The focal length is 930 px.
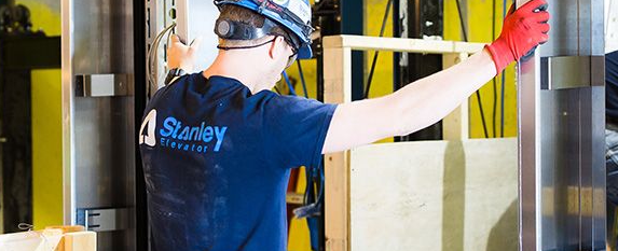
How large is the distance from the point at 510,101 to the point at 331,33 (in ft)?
7.46

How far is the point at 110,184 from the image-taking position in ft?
9.31

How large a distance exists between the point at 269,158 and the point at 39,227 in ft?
17.8

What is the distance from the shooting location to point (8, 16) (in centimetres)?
618

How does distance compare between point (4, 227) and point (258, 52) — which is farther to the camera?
point (4, 227)

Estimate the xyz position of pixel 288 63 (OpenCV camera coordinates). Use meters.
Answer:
(-0.05, -0.14, 2.06)

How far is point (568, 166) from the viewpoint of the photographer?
1.98m

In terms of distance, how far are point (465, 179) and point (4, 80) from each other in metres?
3.80

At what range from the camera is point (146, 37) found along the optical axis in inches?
109

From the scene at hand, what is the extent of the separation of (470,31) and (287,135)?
15.0ft

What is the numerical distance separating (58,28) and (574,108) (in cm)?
533

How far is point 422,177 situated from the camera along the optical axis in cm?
326

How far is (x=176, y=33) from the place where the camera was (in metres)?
2.58

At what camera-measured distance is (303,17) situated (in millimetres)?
1988

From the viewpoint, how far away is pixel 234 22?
1932 mm

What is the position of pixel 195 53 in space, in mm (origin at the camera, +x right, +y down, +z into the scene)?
(-297, -190, 2454)

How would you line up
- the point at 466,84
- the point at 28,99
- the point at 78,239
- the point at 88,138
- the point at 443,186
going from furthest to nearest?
the point at 28,99
the point at 443,186
the point at 88,138
the point at 78,239
the point at 466,84

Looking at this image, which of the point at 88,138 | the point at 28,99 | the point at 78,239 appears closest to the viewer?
the point at 78,239

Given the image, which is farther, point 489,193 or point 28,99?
point 28,99

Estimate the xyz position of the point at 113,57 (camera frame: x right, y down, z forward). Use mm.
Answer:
(-590, -205, 2824)

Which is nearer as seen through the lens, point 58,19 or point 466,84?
point 466,84

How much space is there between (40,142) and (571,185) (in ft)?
17.7

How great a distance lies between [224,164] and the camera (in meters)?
1.82
